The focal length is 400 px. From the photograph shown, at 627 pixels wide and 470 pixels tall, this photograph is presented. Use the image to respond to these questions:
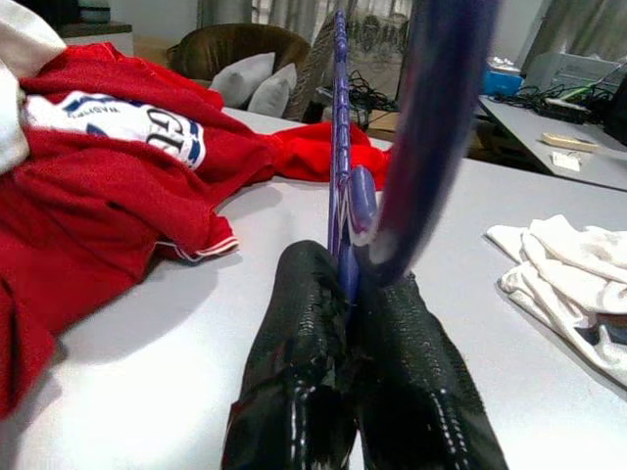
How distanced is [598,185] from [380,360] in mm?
876

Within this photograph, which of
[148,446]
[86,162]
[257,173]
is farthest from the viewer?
[257,173]

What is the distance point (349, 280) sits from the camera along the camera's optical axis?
7.8 cm

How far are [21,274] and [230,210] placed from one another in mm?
234

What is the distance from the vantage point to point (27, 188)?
236mm

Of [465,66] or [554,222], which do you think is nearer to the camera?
[465,66]

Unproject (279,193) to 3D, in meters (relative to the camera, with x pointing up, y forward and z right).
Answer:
(0.047, 0.492, -0.041)

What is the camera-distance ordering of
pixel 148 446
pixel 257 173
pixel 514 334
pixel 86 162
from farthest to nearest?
pixel 257 173 > pixel 514 334 > pixel 86 162 > pixel 148 446

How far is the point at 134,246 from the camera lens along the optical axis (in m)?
0.285

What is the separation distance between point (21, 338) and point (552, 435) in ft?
1.046

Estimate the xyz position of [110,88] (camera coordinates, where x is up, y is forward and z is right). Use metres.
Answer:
(0.126, 0.351, -0.179)

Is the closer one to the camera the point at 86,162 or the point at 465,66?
the point at 465,66

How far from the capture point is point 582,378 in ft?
1.018

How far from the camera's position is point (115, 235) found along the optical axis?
0.878ft

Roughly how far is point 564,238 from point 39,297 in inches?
21.16

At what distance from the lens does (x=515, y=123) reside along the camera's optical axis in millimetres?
1067

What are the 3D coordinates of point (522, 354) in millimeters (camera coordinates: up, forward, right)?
(-99, 322, 169)

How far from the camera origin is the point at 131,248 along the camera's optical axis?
28.4 cm

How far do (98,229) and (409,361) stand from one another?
0.830 feet

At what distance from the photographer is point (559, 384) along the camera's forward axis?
0.988 ft

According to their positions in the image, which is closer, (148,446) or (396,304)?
(396,304)

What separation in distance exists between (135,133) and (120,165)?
0.059 m

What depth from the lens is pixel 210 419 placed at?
230 mm
